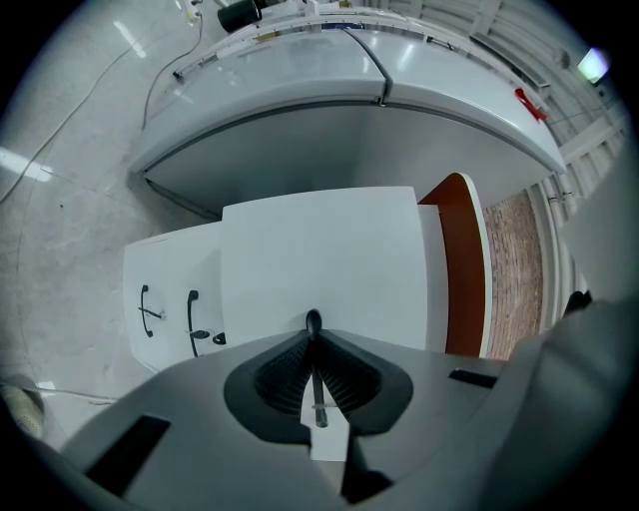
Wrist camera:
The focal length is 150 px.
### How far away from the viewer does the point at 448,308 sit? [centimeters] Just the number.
16.1

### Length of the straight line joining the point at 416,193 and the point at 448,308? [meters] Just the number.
0.562

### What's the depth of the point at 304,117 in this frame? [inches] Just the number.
9.1

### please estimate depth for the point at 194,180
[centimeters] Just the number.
37.8

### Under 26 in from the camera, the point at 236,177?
Yep

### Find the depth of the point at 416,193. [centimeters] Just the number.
54.2

